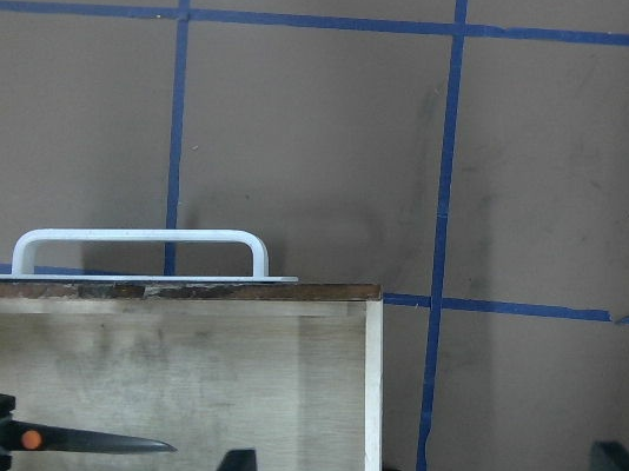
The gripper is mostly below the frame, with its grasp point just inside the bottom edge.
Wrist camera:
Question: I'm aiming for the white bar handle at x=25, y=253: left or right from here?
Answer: left

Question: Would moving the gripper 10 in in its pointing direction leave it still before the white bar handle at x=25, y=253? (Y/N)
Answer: N

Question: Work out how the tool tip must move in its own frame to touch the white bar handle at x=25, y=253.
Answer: 9.9 in to the left, 1.6 in up and 8.2 in forward

